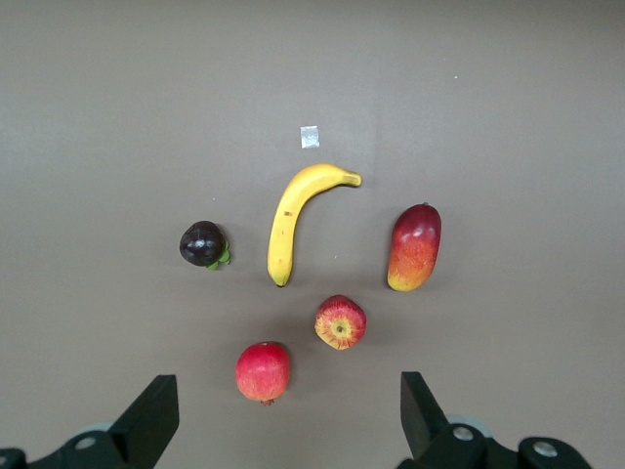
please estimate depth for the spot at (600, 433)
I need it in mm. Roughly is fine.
559
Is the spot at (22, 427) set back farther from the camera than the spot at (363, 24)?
yes
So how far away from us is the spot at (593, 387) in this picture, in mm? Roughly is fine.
552
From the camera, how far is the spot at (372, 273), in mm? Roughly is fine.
548
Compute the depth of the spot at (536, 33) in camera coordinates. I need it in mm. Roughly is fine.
500
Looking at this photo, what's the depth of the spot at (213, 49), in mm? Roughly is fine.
520
